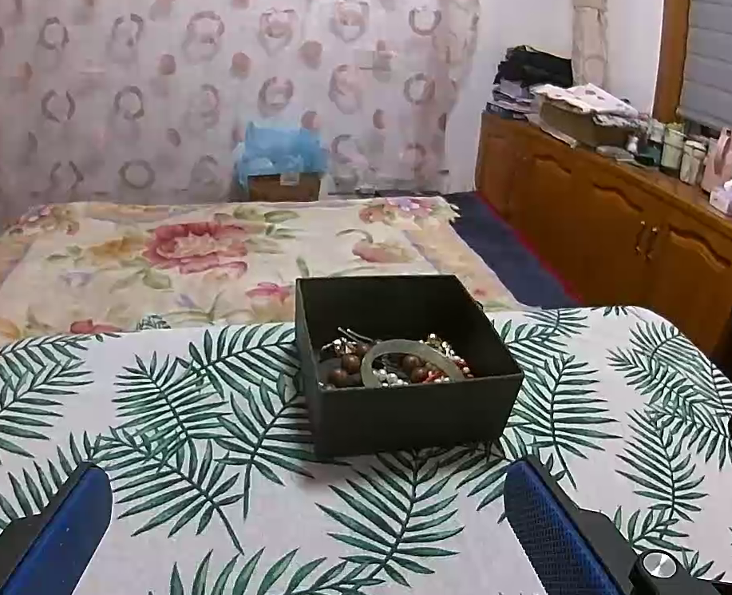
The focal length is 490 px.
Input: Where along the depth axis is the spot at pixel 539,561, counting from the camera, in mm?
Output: approximately 92mm
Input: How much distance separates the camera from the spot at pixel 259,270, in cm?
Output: approximately 110.1cm
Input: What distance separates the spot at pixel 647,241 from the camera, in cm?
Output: approximately 139.8cm
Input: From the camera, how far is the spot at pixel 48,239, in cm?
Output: approximately 106.3cm
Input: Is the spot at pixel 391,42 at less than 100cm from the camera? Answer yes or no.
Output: no
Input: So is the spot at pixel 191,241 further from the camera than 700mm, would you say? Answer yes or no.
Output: yes
